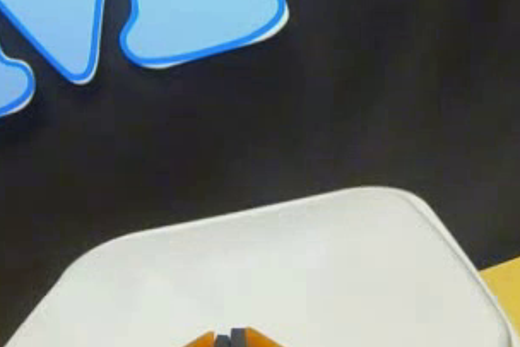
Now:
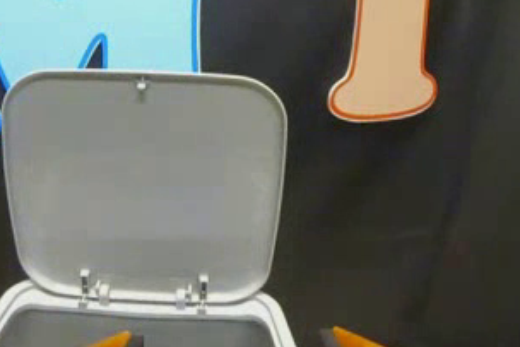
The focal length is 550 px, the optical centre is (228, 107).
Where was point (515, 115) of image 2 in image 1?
out of view
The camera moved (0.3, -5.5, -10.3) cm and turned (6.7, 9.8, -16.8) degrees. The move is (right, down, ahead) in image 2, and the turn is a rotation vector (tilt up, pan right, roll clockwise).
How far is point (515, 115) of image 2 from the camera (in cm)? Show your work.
Same point in image 1: out of view, so can't triangulate
Estimated depth ≈ 63.7 cm
